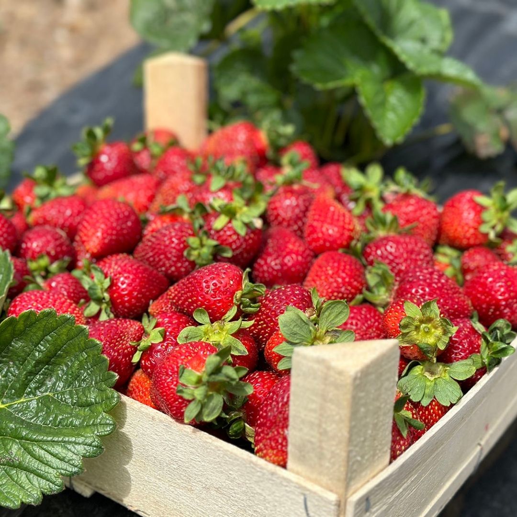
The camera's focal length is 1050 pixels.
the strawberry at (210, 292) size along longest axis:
5.4 cm.
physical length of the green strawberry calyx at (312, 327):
3.8 cm.
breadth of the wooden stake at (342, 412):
4.0 cm.
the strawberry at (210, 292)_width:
2.6 cm.
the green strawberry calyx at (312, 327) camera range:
45.9 cm.
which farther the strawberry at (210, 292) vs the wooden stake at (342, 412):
The strawberry.
